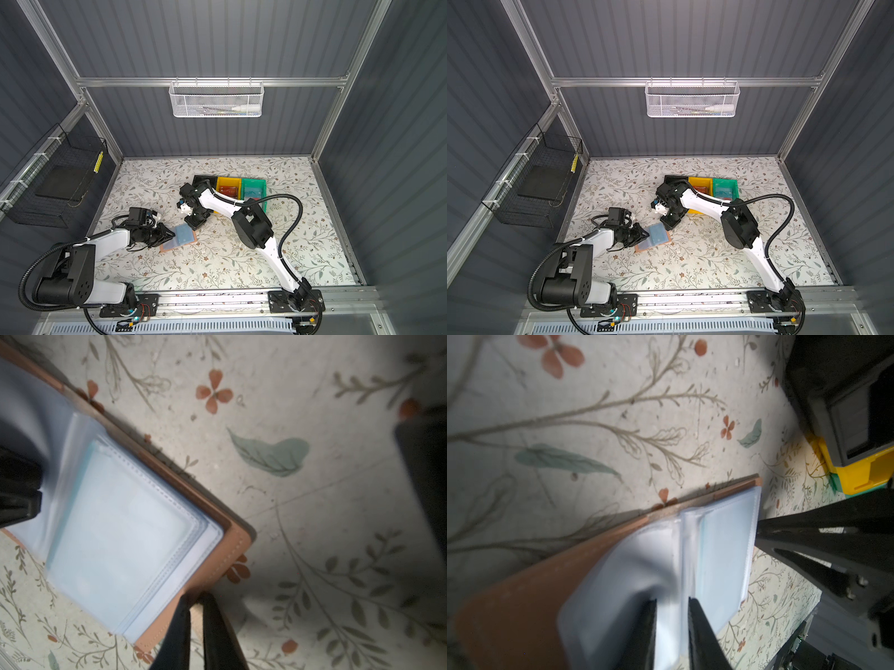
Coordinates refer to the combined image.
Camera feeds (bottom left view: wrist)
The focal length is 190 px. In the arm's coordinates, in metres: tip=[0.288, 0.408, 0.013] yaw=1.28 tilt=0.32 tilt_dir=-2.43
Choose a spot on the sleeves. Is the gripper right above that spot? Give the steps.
Sleeves: pixel (128, 523)
Going straight down, the gripper lands at: (200, 605)
Gap right in the image ~ -0.034 m
Gap up in the image ~ 0.040 m
Image right, in the arm's axes = (cos(yaw), sin(yaw)) = (cos(1.28), sin(1.28)) = (0.287, 0.958)
Image up, in the arm's axes = (-sin(yaw), cos(yaw)) = (-0.958, 0.287)
Move = gap right * image right + gap up * image up = -0.034 * (0.287, 0.958) + 0.040 * (-0.958, 0.287) = (-0.048, -0.021) m
Target = tip + move = (0.288, 0.408) + (-0.048, -0.021) = (0.240, 0.387) m
Distance to move = sqrt((-0.048)**2 + (-0.021)**2) = 0.052 m
Lined up (within 0.02 m)? 0.052 >= 0.02, so no
